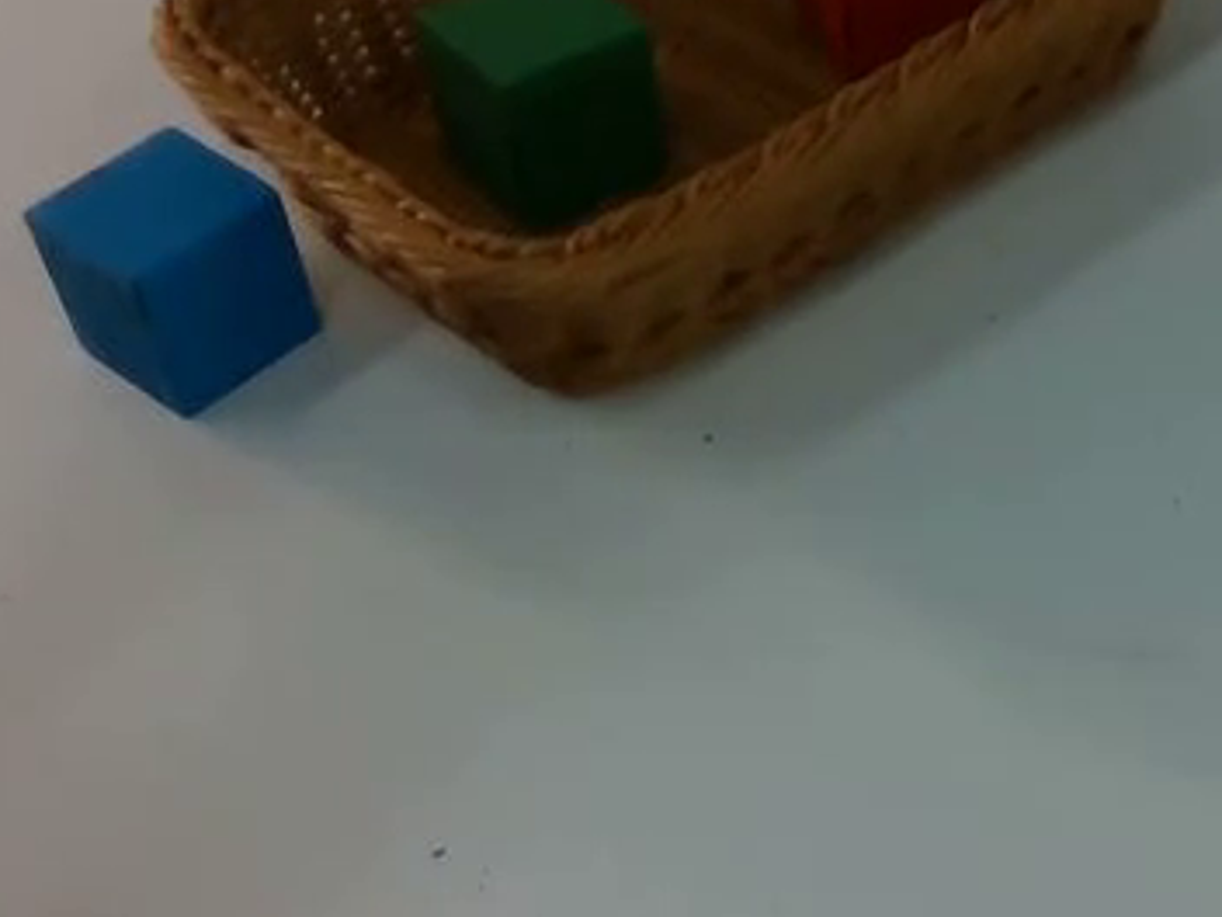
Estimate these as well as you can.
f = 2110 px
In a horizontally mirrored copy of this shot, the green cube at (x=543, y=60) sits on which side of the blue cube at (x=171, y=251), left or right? Left
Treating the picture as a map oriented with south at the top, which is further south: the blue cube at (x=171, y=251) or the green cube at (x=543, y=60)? The green cube
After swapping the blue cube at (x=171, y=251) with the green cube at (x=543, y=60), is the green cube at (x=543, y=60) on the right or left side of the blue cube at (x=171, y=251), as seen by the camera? Left
